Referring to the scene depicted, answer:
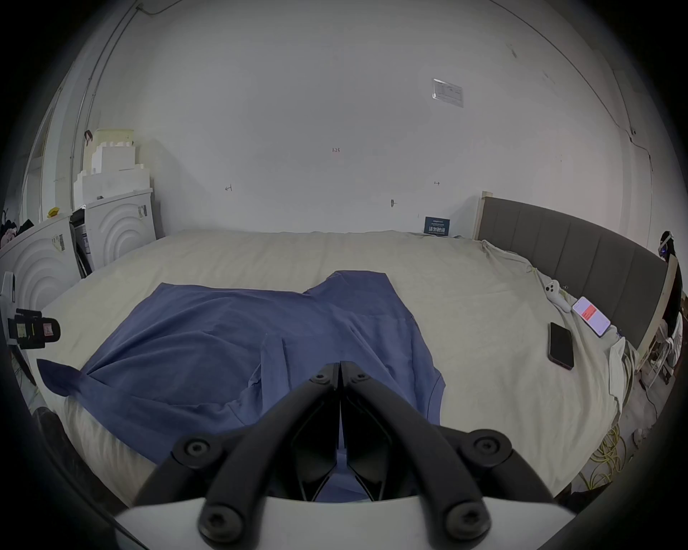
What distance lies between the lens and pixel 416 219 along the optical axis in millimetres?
1146

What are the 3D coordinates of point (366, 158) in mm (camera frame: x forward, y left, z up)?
(999, -121, 644)

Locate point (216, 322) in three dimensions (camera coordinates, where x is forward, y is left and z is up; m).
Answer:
(0.324, 0.236, -0.087)

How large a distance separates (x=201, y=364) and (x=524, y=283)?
2.934 ft

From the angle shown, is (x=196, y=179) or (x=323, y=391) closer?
(x=323, y=391)

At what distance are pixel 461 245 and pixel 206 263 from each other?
1101 mm

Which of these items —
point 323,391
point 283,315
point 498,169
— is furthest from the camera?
point 498,169

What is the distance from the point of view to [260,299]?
0.405 m

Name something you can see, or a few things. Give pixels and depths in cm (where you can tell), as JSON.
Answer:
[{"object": "cloth", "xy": [343, 346], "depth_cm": 30.8}, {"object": "grey headboard", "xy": [576, 253]}, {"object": "white controller", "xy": [553, 292]}, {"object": "dark phone", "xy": [560, 349]}, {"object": "lit phone", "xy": [592, 319]}]

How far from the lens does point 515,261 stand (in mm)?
696

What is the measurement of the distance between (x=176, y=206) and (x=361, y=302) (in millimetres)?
1419

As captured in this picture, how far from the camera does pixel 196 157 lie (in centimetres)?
91.1

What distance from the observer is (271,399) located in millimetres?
213

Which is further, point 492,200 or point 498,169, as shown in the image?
point 498,169

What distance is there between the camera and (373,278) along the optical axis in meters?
0.501

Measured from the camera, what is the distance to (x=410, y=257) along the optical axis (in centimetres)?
71.2

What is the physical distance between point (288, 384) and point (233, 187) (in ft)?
3.871

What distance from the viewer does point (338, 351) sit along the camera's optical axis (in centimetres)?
29.8
